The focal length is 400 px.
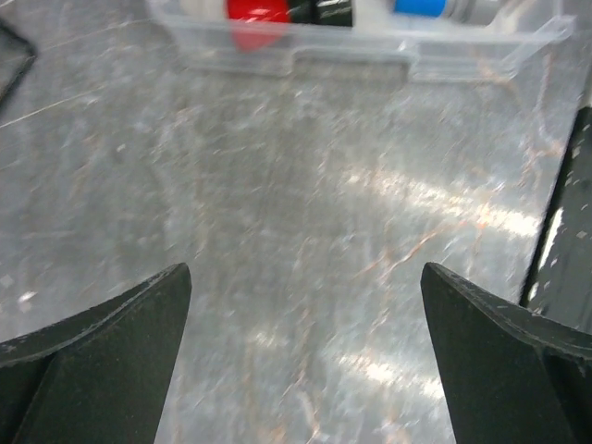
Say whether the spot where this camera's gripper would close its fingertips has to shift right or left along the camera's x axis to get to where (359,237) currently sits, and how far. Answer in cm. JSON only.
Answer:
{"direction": "right", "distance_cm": 4.1}

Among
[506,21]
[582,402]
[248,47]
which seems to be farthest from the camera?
[506,21]

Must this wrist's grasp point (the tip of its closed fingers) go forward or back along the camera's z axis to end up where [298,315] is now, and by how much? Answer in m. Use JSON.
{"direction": "forward", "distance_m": 0.130}

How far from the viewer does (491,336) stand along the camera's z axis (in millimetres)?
91

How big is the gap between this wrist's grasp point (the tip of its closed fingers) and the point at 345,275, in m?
0.134

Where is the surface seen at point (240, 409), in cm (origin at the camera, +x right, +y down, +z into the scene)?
(-3.8, 13.1, 27.9)

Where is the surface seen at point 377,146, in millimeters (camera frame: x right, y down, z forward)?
(57, -53, 279)

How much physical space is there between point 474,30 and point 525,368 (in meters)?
0.272

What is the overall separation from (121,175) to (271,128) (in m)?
0.109

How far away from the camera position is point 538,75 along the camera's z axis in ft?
0.910

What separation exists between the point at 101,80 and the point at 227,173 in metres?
0.109

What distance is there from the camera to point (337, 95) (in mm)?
279

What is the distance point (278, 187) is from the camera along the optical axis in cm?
28.0

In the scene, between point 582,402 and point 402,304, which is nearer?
point 582,402

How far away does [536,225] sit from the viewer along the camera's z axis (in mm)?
277

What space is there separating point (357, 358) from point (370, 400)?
0.101 feet

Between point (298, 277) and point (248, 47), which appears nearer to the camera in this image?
point (248, 47)

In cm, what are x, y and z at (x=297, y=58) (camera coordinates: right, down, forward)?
(0.1, -11.4, 28.0)

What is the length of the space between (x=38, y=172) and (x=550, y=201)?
0.361m

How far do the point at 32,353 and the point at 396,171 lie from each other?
0.801ft

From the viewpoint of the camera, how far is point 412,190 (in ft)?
0.913

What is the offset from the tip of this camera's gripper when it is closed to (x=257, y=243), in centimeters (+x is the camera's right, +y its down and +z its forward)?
(-3.0, -0.4, 13.0)

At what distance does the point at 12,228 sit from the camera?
282 mm

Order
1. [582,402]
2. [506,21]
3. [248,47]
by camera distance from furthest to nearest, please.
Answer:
[506,21] → [248,47] → [582,402]

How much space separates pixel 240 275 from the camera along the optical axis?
0.280m

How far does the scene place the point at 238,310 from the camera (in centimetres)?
27.9
